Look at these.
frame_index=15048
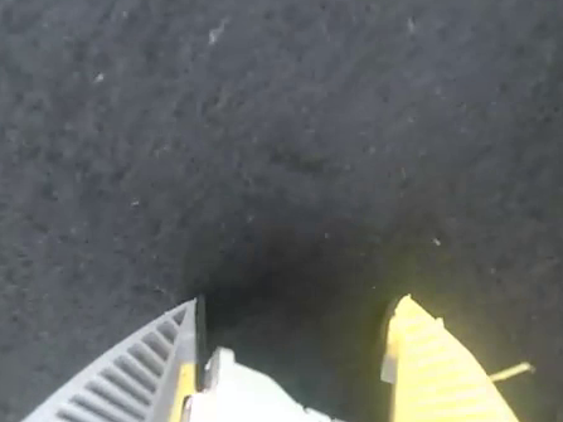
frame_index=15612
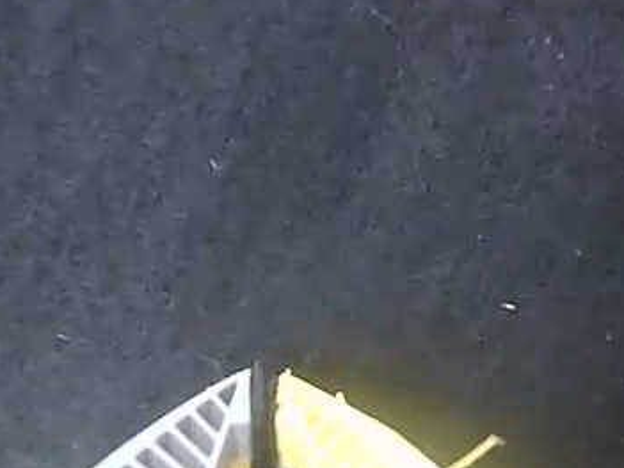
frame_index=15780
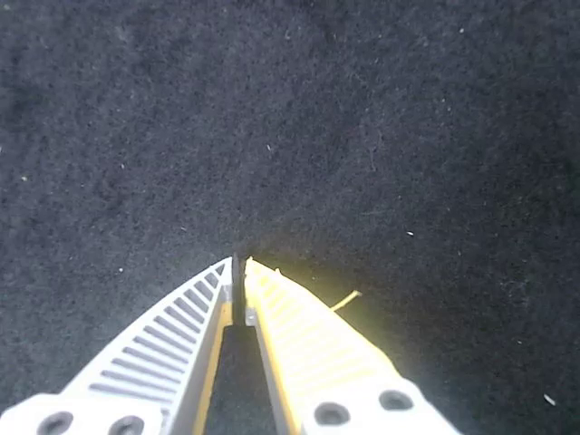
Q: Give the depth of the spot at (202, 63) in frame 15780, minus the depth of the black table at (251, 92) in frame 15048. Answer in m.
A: 0.022
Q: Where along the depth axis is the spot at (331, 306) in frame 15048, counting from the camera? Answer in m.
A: 0.122
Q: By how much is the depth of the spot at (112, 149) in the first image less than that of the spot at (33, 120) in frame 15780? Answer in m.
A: 0.020
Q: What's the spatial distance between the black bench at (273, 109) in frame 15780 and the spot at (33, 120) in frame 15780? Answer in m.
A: 0.073
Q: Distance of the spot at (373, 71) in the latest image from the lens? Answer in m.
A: 0.125
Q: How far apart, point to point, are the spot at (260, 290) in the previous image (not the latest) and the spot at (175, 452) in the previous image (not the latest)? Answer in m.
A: 0.030
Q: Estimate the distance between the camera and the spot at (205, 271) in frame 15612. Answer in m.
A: 0.128
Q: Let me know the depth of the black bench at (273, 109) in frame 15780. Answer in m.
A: 0.126
